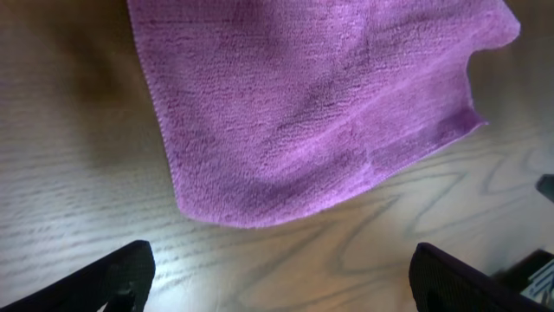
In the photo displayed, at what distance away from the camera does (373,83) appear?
20.4cm

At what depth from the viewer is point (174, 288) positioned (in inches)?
7.11

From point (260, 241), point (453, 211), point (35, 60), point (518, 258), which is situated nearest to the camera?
point (35, 60)

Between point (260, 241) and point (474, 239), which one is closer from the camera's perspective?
point (260, 241)

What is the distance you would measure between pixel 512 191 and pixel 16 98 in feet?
1.705

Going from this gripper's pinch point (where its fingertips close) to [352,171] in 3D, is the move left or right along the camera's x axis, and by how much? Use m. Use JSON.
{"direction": "right", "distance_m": 0.056}

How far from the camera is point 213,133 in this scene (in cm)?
16.6

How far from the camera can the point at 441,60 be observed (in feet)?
0.767

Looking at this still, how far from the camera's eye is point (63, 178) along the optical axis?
14.0cm

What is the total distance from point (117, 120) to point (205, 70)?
5.4 cm

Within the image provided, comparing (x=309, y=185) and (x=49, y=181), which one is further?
(x=309, y=185)

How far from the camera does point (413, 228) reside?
29.3 cm

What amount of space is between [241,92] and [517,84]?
349mm

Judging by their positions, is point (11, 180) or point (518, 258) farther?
point (518, 258)

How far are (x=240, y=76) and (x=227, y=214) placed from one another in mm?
82

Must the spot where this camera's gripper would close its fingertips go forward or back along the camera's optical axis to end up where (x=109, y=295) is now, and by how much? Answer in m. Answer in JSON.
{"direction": "back", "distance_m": 0.022}

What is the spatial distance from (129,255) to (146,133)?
8.8cm

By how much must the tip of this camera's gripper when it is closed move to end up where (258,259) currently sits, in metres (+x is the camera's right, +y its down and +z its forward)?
(-0.015, 0.042, 0.112)

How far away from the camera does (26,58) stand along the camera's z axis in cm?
12.4

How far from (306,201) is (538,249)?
0.536m

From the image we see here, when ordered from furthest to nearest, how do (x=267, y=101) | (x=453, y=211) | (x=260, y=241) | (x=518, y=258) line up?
(x=518, y=258)
(x=453, y=211)
(x=260, y=241)
(x=267, y=101)

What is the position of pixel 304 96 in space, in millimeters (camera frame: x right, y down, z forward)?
(17, -40, 189)

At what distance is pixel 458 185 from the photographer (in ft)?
1.037

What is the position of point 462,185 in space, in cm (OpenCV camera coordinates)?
(21.1, 3.3, 32.1)

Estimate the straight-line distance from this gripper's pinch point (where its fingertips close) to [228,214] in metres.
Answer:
0.076

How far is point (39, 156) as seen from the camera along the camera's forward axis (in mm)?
133

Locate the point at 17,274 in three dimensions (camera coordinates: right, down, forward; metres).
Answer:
(-0.131, 0.059, 0.139)
